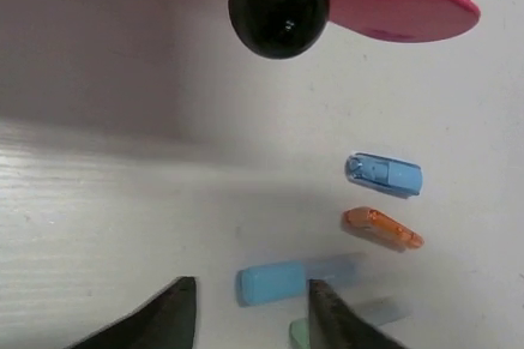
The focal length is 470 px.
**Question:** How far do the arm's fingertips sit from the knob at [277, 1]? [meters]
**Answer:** about 0.085 meters

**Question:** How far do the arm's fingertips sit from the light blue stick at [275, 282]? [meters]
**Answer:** about 0.150 meters

